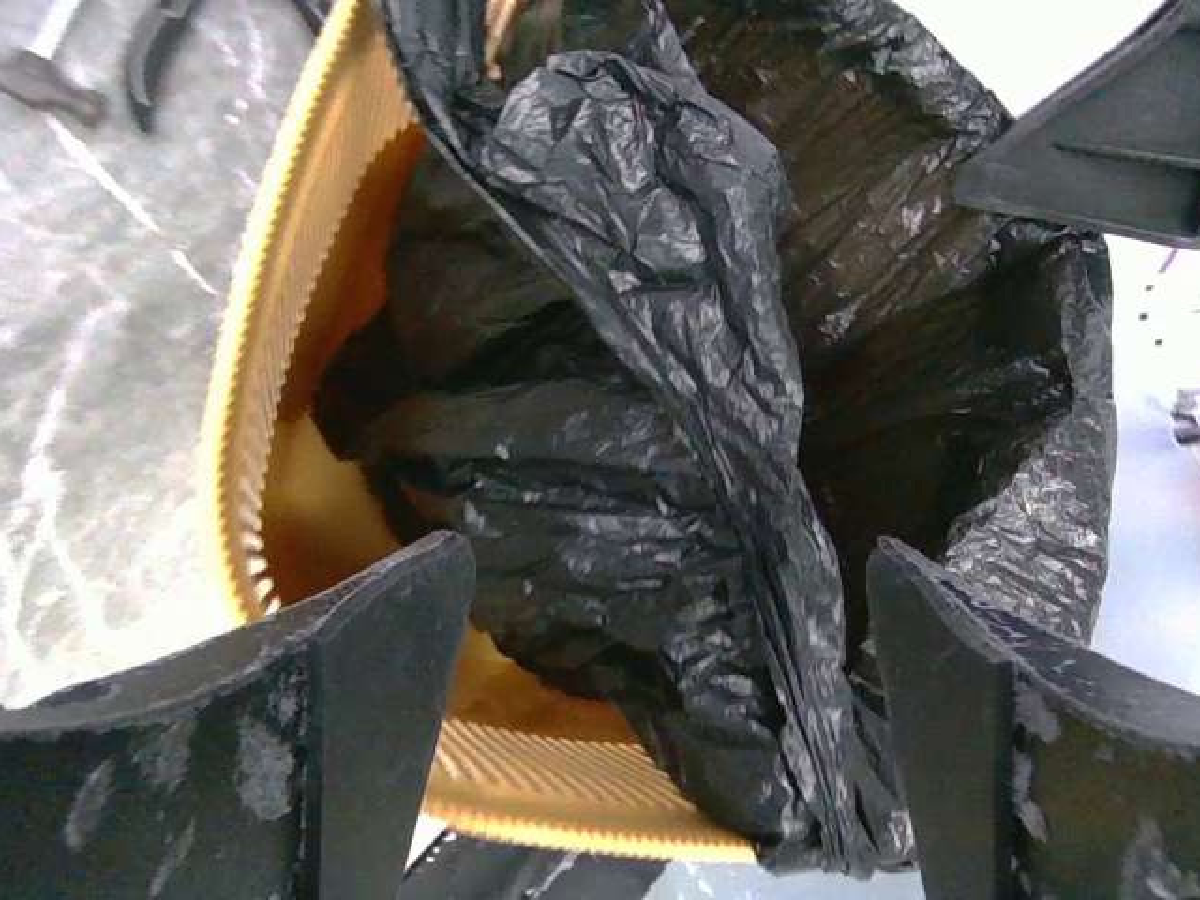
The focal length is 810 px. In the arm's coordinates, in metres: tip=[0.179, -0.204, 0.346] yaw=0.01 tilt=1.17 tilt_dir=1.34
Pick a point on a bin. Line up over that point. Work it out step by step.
Bin: at (550, 779)
Going straight down, the gripper lands at: (557, 569)
Offset right in the image ≈ 0.003 m
Offset up in the image ≈ -0.050 m
Image right, in the arm's axes = (cos(yaw), sin(yaw)) = (cos(0.01), sin(0.01)) = (1.000, 0.010)
Image up, in the arm's axes = (-sin(yaw), cos(yaw)) = (-0.010, 1.000)
Move = offset right · image right + offset up · image up = 0.003 · (1.000, 0.010) + (-0.050) · (-0.010, 1.000) = (0.004, -0.050) m
Goal = tip + move = (0.179, -0.204) + (0.004, -0.050) = (0.183, -0.254) m
Length of the move = √(0.004² + (-0.050)²) = 0.050 m
Lined up before moving (within 0.02 m)? 0.050 ≥ 0.02, so no
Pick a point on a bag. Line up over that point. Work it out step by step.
Bag: at (720, 364)
Going straight down, the gripper lands at: (557, 569)
Offset right in the image ≈ 0.011 m
Offset up in the image ≈ 0.039 m
Image right, in the arm's axes = (cos(yaw), sin(yaw)) = (cos(0.01), sin(0.01)) = (1.000, 0.010)
Image up, in the arm's axes = (-sin(yaw), cos(yaw)) = (-0.010, 1.000)
Move = offset right · image right + offset up · image up = 0.011 · (1.000, 0.010) + 0.039 · (-0.010, 1.000) = (0.011, 0.039) m
Goal = tip + move = (0.179, -0.204) + (0.011, 0.039) = (0.190, -0.165) m
Length of the move = √(0.011² + 0.039²) = 0.041 m
Lined up before moving (within 0.02 m)? 0.041 ≥ 0.02, so no
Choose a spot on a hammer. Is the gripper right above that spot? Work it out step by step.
Hammer: at (25, 74)
Going straight down, the gripper lands at: (557, 569)
Offset right in the image ≈ -0.185 m
Offset up in the image ≈ 0.239 m
Image right, in the arm's axes = (cos(yaw), sin(yaw)) = (cos(0.01), sin(0.01)) = (1.000, 0.010)
Image up, in the arm's axes = (-sin(yaw), cos(yaw)) = (-0.010, 1.000)
Move = offset right · image right + offset up · image up = -0.185 · (1.000, 0.010) + 0.239 · (-0.010, 1.000) = (-0.187, 0.237) m
Goal = tip + move = (0.179, -0.204) + (-0.187, 0.237) = (-0.008, 0.033) m
Length of the move = √((-0.187)² + 0.237²) = 0.302 m
Lined up (within 0.02 m)? 0.302 ≥ 0.02, so no
